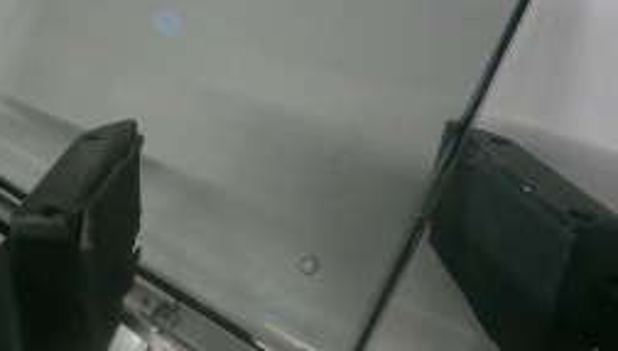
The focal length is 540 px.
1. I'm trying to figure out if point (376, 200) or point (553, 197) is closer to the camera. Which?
The closer one is point (553, 197).
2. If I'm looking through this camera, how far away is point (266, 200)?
Point (266, 200) sits about 12.5 cm away.
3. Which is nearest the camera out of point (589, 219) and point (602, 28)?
The nearer one is point (589, 219).
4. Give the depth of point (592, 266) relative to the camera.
Maybe 7.1 cm.
